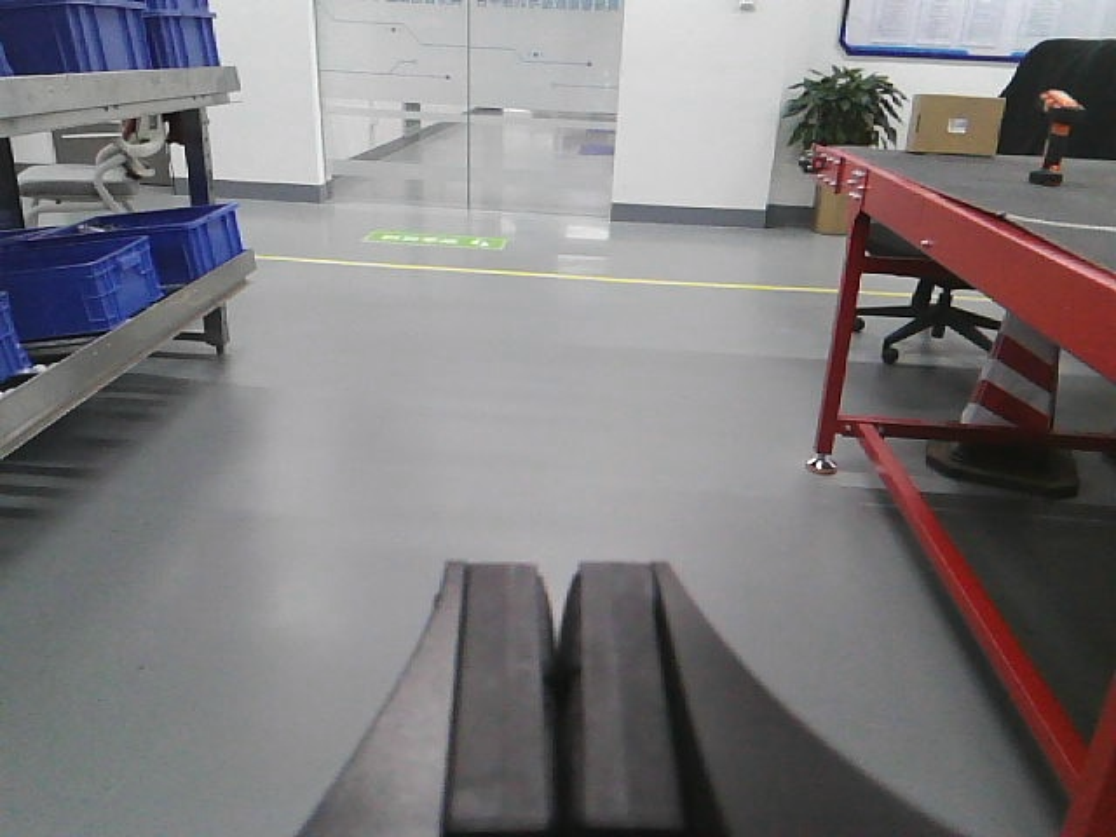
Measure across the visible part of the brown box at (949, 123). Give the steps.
Real size ≈ 24.1 cm
Edges: (911, 122), (1000, 126)
Apparent size = √((1000 - 911)² + (126 - 122)²) = 89 px
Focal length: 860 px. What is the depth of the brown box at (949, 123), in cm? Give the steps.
Depth = focal length × real size / apparent size = 860 × 24.1 / 89 = 232.9 cm
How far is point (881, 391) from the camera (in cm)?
279.1
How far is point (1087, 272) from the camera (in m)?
1.07
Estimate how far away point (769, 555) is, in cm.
185.9
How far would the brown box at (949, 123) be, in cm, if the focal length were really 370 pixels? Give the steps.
Depth = focal length × real size / apparent size = 370 × 24.1 / 89 = 100.2 cm
